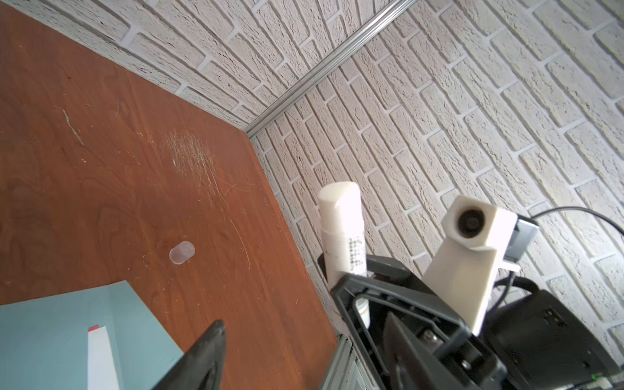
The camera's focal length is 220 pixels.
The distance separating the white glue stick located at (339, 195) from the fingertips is 6.0 cm.
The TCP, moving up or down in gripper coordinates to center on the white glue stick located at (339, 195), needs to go 4.0 cm up.
